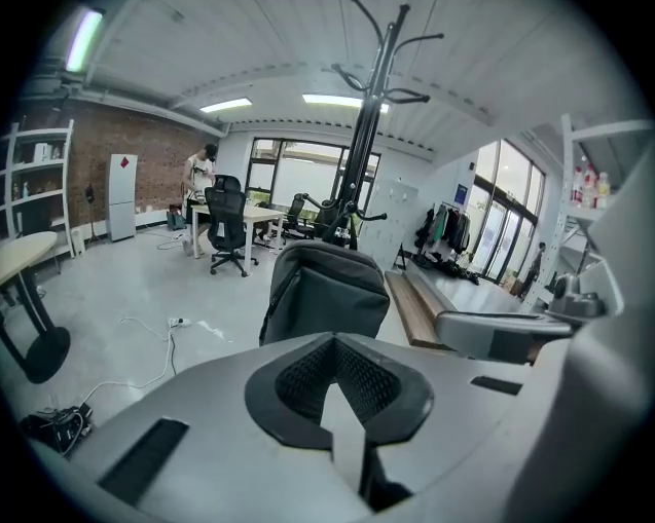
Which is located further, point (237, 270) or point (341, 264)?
point (237, 270)

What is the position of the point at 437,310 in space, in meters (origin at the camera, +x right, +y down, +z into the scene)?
(1.351, 0.613, 1.620)

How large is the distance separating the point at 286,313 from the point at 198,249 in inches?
96.15

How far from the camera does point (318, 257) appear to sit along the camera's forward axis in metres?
0.303

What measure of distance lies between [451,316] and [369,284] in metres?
0.201

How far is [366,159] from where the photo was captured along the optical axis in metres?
0.340

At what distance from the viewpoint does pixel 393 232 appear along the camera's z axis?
3.028m

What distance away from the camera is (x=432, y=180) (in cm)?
281.0

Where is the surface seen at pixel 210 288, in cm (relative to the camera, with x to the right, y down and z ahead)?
(-123.5, 28.4, 140.0)

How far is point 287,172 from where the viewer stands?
11.842 ft

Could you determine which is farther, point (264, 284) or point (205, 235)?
point (205, 235)

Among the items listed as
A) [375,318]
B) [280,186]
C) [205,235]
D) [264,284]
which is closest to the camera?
[375,318]

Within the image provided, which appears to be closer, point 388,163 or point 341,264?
point 341,264

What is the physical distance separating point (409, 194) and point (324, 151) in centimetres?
227.4

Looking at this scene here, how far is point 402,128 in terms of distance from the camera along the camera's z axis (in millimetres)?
2255

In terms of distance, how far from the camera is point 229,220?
148.8 centimetres

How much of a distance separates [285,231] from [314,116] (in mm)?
2640

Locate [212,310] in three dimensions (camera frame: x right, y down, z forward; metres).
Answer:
(-1.011, 0.435, 1.150)

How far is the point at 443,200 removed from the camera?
2.871 metres

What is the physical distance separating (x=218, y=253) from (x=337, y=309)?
7.451 feet

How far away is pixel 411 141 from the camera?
2.581m

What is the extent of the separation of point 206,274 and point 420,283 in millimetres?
3135

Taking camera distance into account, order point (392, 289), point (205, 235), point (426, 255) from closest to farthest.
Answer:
point (392, 289), point (205, 235), point (426, 255)
